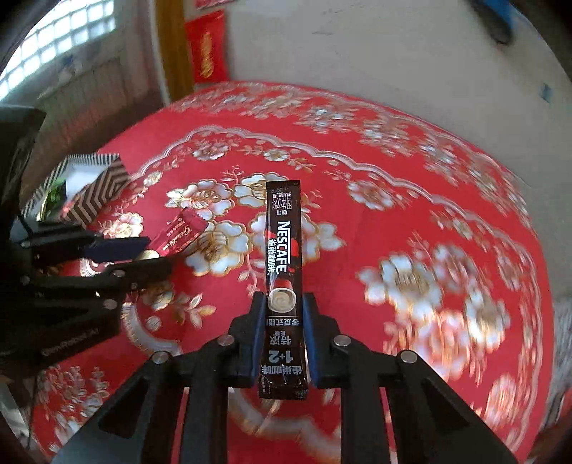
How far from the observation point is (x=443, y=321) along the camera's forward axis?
13.0cm

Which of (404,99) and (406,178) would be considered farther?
(404,99)

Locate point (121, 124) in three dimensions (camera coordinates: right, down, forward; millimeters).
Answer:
(-500, -361, 470)

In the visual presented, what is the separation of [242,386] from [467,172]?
16.03 inches

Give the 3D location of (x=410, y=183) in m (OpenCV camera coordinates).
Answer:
(0.151, -0.068, 0.225)

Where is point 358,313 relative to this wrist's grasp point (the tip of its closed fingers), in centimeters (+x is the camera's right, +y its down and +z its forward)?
(5.0, 1.4, 1.0)

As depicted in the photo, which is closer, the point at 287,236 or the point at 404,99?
the point at 287,236

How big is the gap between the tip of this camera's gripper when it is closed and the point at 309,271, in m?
0.038

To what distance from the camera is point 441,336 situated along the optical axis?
0.123m

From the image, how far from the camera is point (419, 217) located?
7.62 inches

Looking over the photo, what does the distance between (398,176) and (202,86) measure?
27.41 inches

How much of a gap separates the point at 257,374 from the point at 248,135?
290mm

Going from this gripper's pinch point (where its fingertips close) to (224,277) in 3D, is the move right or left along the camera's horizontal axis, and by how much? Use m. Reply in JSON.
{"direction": "left", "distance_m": 0.044}

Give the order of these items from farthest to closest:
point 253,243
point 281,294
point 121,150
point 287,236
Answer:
point 121,150
point 253,243
point 287,236
point 281,294

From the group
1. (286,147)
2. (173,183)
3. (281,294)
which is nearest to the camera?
(281,294)

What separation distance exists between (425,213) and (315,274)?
0.471 ft

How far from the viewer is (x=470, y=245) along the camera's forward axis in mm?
172

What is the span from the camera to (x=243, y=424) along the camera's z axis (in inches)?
3.78

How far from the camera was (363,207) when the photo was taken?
199 millimetres

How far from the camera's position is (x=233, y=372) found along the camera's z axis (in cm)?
6.3

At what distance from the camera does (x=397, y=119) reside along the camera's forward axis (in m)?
0.352

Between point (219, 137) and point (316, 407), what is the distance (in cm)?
32.1

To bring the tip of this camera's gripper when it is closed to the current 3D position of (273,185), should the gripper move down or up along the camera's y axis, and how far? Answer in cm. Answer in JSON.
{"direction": "up", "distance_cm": 7.8}

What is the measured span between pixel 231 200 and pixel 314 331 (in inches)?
6.05

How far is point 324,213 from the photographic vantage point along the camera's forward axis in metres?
0.193

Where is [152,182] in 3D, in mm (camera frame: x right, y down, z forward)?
(-158, -70, 224)

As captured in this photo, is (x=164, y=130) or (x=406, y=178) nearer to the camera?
(x=406, y=178)
